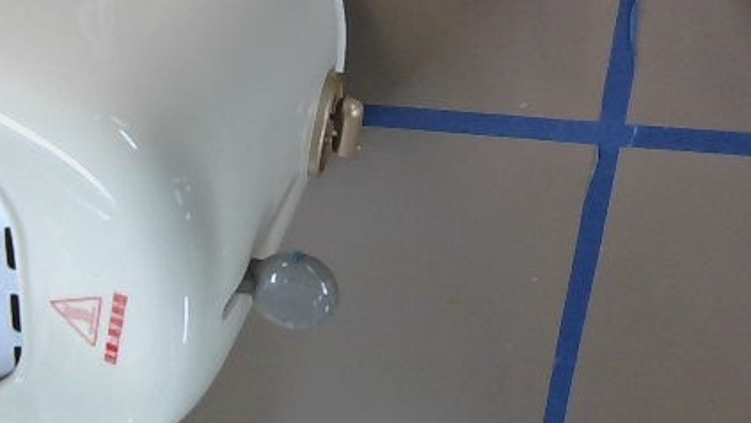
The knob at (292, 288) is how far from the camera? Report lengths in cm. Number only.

22.0

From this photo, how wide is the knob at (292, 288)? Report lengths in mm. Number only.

23

